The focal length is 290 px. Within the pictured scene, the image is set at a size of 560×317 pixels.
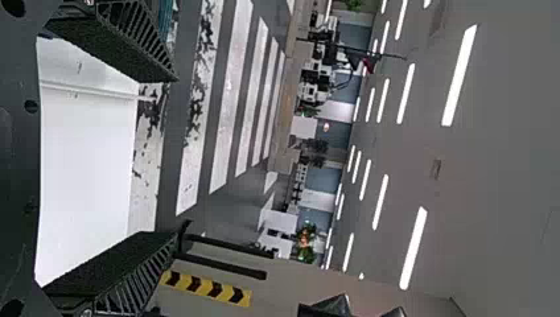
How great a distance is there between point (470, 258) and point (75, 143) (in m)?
3.21

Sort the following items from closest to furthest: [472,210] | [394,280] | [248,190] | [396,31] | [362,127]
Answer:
[472,210], [394,280], [248,190], [396,31], [362,127]

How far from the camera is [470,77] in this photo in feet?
11.02

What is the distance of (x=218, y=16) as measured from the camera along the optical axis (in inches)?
100.53

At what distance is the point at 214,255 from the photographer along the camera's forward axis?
300.9 centimetres

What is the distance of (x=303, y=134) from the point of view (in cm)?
889.7

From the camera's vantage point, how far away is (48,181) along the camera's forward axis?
1.298 ft

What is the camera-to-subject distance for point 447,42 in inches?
169.87

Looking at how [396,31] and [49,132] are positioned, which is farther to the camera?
[396,31]

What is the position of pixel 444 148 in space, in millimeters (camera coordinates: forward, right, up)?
(3684, 2124, 111)

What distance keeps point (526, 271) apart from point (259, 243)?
571.0 centimetres

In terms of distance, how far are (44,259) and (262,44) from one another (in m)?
4.17

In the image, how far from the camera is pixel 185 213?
2697 mm

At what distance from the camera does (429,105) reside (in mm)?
4538

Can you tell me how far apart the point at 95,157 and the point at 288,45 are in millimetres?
6078

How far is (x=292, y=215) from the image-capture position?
7621 mm

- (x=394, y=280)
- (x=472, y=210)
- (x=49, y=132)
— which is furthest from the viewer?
(x=394, y=280)

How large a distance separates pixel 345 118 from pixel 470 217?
1170.5 centimetres

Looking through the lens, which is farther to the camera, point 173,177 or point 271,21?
point 271,21

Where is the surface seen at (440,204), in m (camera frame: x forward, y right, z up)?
(3.482, 1.959, -0.575)

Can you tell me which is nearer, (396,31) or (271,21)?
(271,21)

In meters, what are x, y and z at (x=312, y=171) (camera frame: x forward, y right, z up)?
(14.617, 1.635, -0.707)

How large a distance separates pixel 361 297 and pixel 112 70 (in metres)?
2.77
